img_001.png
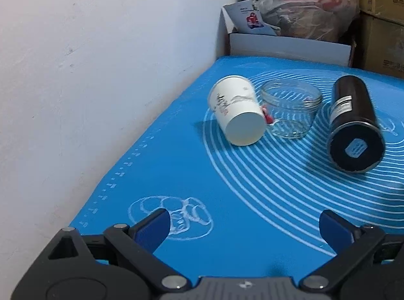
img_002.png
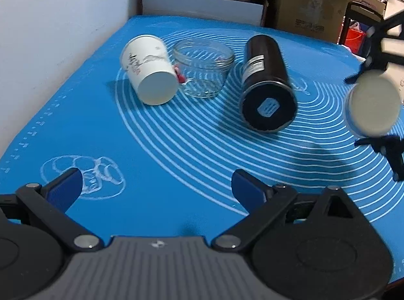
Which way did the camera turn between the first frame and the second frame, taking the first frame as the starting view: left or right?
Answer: right
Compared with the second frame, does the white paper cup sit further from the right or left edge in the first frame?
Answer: left
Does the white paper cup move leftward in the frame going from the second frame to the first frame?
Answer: no
